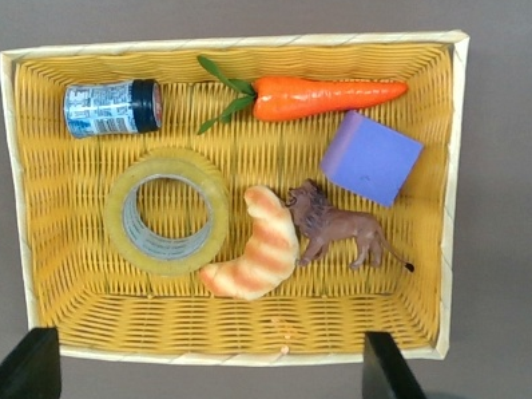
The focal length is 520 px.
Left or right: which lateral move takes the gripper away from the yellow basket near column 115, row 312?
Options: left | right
right
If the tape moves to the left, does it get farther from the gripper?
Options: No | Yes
Yes
